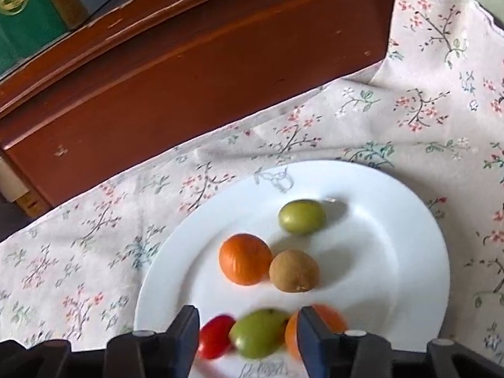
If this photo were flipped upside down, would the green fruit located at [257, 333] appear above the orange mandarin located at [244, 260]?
Yes
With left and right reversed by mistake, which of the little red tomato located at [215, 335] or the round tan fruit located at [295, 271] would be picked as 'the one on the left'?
The round tan fruit
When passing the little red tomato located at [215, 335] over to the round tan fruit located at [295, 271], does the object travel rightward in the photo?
Yes
